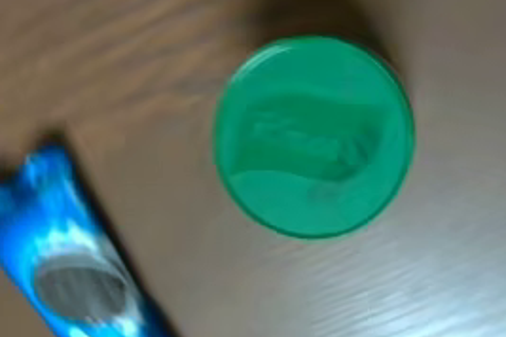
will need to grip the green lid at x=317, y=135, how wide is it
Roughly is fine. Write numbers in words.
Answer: Sixty-four millimetres
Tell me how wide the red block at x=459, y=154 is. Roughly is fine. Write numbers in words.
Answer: Not found
